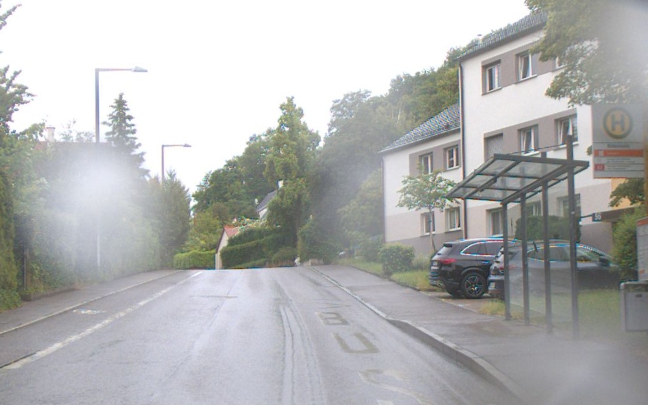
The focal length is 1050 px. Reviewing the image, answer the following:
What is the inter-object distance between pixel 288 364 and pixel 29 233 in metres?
16.3

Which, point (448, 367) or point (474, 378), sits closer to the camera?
point (474, 378)

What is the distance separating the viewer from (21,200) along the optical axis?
3016 centimetres

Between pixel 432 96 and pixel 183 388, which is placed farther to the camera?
pixel 432 96

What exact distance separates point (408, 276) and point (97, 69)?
1483cm

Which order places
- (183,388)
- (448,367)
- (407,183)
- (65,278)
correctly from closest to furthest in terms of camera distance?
(183,388) → (448,367) → (65,278) → (407,183)

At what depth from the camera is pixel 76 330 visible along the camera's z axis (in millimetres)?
19586

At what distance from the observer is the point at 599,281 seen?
24.6 meters

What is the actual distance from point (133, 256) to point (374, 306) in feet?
82.4

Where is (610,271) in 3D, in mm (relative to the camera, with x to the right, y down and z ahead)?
(6788, 1555, 24642)

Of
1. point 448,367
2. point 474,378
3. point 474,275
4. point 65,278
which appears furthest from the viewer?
point 65,278

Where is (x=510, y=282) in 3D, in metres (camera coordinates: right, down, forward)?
(3.70, 1.51, 20.56)

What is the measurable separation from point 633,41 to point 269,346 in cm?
710

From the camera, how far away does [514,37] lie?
4042 cm

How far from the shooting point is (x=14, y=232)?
26.2 m

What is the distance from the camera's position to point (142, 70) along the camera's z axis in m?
42.0

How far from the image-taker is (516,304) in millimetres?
21561

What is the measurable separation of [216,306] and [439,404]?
16909mm

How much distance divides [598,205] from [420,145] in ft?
55.2

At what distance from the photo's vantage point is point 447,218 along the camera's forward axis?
49784mm

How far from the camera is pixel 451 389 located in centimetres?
1172

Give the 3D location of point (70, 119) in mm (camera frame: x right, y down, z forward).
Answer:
(-12196, -3783, 50983)

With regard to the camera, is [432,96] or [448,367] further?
[432,96]
